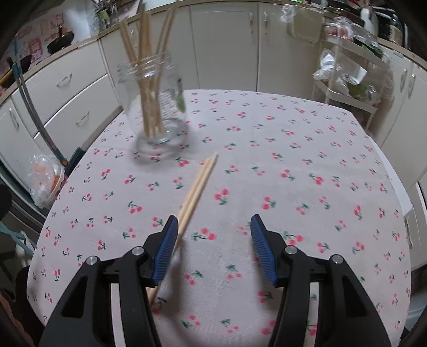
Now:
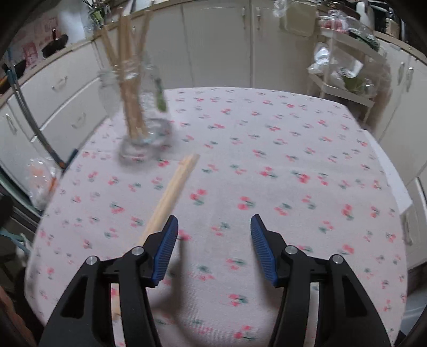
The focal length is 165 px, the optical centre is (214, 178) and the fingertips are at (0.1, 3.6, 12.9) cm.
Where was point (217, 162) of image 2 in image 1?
[238, 163]
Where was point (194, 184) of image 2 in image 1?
[218, 185]
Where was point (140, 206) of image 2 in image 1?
[159, 205]
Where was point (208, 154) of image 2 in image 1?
[228, 155]
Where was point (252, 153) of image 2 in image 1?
[270, 155]
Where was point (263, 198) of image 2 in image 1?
[283, 198]
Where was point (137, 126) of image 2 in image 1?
[154, 125]
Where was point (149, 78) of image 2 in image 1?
[169, 77]
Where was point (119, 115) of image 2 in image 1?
[133, 114]
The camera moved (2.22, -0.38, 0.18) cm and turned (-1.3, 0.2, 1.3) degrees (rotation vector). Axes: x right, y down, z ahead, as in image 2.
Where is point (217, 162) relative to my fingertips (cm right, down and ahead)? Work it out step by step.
Same point in image 1: (238, 163)
Lens distortion: small
Without the rotation = (238, 163) rotated by (1.3, -0.2, -1.3) degrees = (237, 159)
Disparity in x = 237 - 217 = 20 px
Pixels from centre = 237 - 214 = 23 px
Depth = (focal length * move right - pixels from centre * move ahead) / disparity = (165 * 2.22 - 23 * 0.18) / 20 = (366.3 - 4.14) / 20 = 362.16 / 20 = 18.1 cm
Right of the camera = (x - centre x) * depth / focal length = (217 - 214) * 18.1 / 165 = 0.3 cm
Down from the camera = (y - centre y) * depth / focal length = (162 - 178) * 18.1 / 165 = -1.8 cm
Offset = (right, down, depth) - fingertips = (0.3, -1.8, 18.1) - (0.1, 3.6, 12.9) = (0.2, -5.4, 5.2) cm
Would closing now pinch that exact spot? no
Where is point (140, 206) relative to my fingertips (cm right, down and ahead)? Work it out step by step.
Same point in image 1: (159, 205)
Lens distortion: too large to triangulate
Depth ~ 15.5 cm
Right of the camera ~ -7.6 cm
Down from the camera ~ 2.8 cm
Offset = (right, down, depth) - fingertips = (-7.6, 2.8, 15.5) - (0.1, 3.6, 12.9) = (-7.7, -0.8, 2.6) cm
Would closing now pinch that exact spot? no
